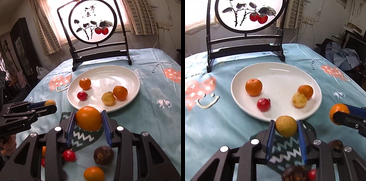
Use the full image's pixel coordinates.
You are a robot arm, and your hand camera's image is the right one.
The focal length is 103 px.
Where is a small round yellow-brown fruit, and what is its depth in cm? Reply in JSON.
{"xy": [286, 128], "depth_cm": 10.8}
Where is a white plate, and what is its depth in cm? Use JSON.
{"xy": [279, 70], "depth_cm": 37.3}
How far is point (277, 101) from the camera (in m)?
0.271
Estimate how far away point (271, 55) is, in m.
0.498
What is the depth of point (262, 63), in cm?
35.4
